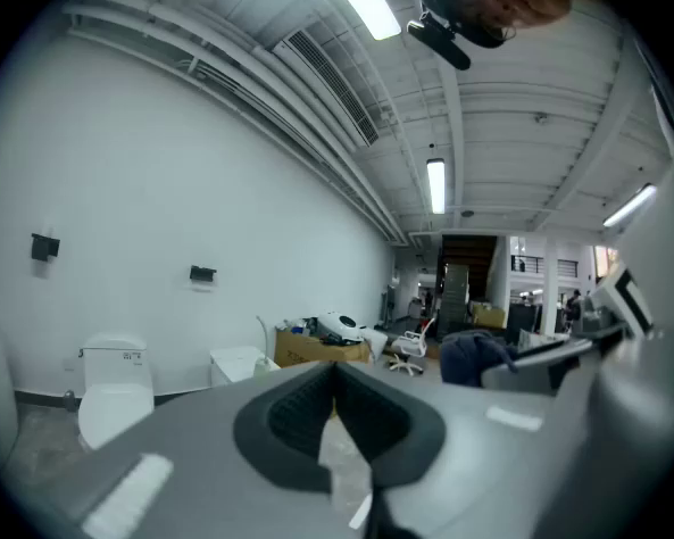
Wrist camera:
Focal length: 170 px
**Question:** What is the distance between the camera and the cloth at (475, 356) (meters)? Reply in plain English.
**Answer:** Roughly 0.14 meters from the viewpoint.

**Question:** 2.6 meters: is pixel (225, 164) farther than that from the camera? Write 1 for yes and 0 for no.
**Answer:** 0

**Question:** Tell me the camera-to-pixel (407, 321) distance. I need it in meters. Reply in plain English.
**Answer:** It's 4.67 meters away.

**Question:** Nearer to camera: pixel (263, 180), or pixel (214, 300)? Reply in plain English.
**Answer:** The closer one is pixel (214, 300).

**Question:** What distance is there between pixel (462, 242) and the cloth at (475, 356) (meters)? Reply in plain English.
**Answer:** Best guess: 4.57 meters.

